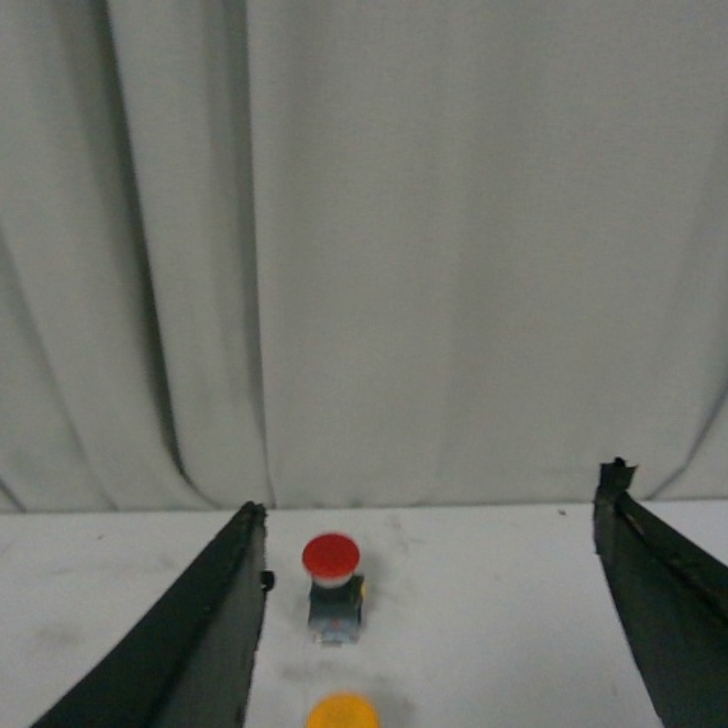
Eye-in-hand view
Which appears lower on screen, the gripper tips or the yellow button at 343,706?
The yellow button at 343,706

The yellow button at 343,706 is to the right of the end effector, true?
No

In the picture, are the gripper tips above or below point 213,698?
Above

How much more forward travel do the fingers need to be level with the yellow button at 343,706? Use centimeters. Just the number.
10.6

